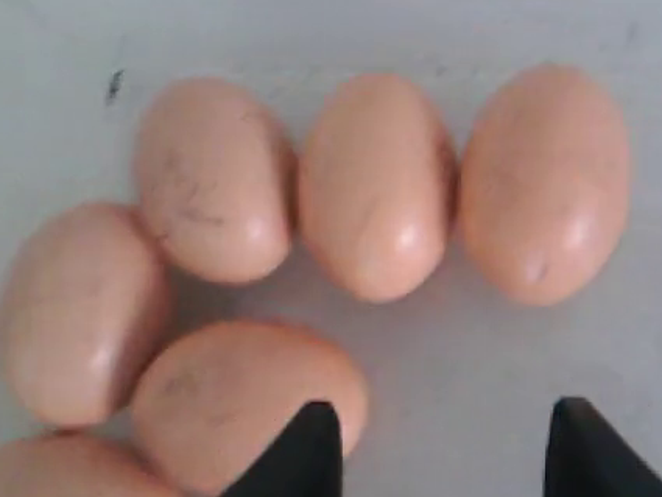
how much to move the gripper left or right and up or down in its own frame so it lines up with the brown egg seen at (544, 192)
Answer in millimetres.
right: 24, up: 22
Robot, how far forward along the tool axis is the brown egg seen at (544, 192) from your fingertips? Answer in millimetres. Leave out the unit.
71
